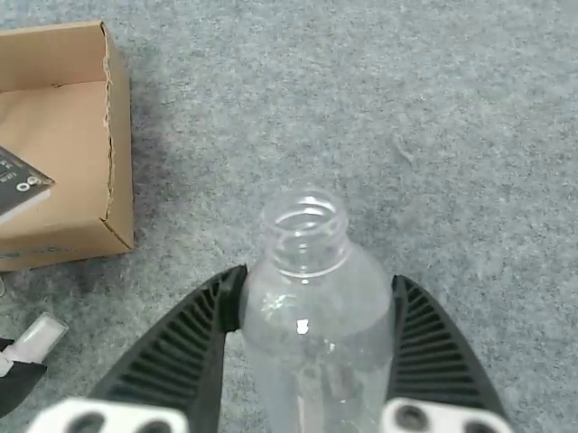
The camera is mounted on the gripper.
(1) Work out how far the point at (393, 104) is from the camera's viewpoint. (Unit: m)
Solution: The depth is 0.342m.
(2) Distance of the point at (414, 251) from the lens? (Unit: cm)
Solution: I'd estimate 28.3cm.
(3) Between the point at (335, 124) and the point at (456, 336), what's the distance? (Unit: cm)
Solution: It's about 25.5cm.
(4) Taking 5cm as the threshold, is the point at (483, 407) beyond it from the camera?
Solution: Yes.
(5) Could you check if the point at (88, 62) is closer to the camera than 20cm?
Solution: No.
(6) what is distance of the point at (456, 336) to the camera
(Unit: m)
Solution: Roughly 0.099m from the viewpoint.
